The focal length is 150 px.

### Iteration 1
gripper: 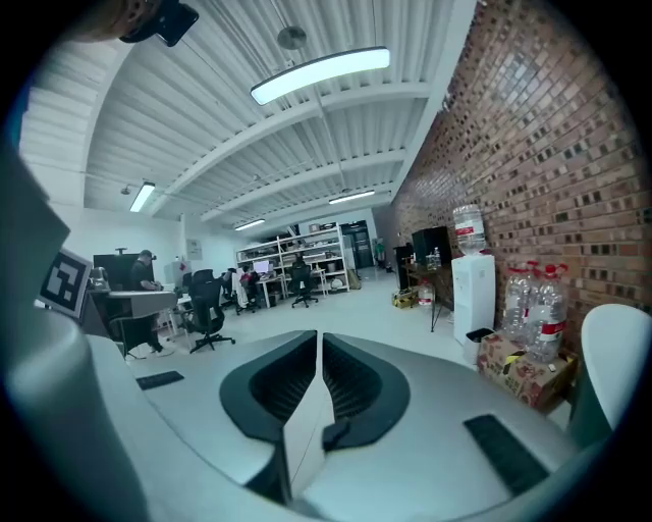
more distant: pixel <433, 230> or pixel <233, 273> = pixel <233, 273>

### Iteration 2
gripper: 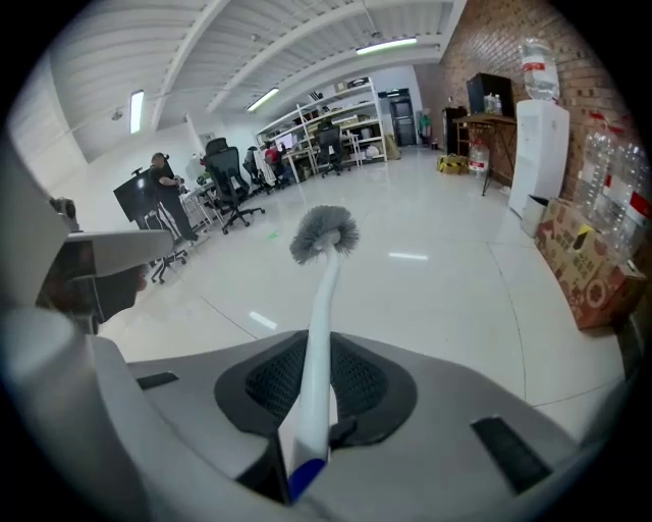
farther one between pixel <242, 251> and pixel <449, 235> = pixel <242, 251>

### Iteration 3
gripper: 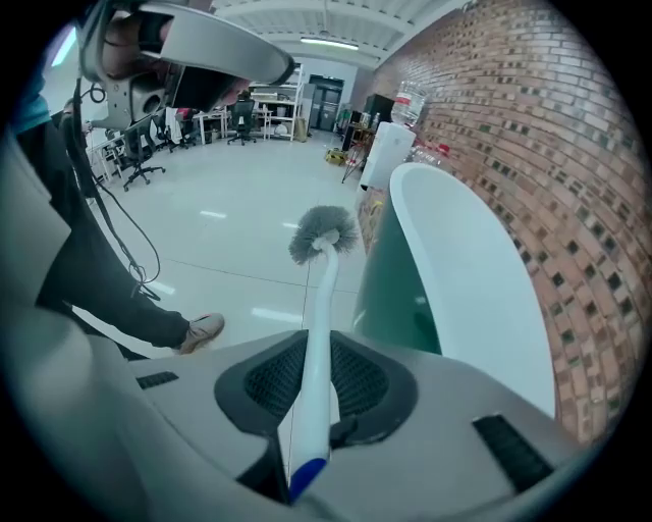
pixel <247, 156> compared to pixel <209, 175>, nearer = pixel <209, 175>
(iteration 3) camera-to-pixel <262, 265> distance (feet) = 2.7
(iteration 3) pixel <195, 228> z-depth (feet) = 3.0
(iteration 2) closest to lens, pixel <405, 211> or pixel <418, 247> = pixel <418, 247>
